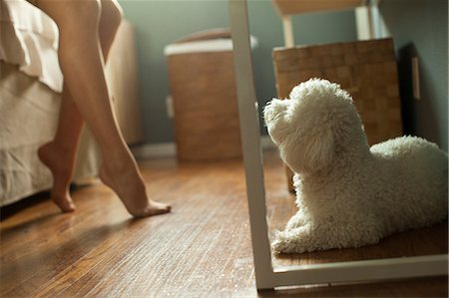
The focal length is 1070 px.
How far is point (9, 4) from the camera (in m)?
3.774
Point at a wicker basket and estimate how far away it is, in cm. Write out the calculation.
Location: (353, 77)
Edges: (275, 49), (399, 103)
Apparent size = sqrt((399 - 275)**2 + (103 - 49)**2) = 135 px
True size ~ 42.0 cm
Depth = focal length * true size / apparent size = 1070 * 42.0 / 135 = 332.9 cm
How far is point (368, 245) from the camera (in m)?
2.659
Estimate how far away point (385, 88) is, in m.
3.418
